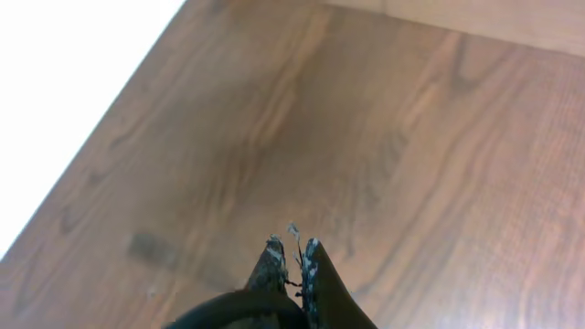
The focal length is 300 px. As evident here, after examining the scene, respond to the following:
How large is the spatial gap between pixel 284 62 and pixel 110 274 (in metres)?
0.431

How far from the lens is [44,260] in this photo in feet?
1.623

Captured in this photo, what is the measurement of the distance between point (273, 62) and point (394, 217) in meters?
0.310

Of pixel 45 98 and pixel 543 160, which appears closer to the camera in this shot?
pixel 543 160

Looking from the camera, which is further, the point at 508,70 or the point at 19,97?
the point at 19,97

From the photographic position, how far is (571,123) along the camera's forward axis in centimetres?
34.2

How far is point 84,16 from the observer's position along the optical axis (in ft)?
1.577

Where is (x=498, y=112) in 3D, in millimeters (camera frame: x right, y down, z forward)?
(262, -63, 368)

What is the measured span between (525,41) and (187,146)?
0.504 m

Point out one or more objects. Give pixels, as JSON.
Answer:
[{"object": "black cable", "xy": [232, 306]}]

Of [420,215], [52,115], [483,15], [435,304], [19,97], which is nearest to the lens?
[435,304]

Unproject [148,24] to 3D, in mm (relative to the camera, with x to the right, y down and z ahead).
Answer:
(-275, -271, 573)

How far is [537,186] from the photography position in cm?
33.1

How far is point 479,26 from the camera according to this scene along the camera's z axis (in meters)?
0.398

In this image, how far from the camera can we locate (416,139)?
38.6 cm

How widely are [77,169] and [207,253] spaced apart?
0.326 meters

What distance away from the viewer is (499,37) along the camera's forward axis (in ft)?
1.302

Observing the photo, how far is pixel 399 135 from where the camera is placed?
1.292 ft
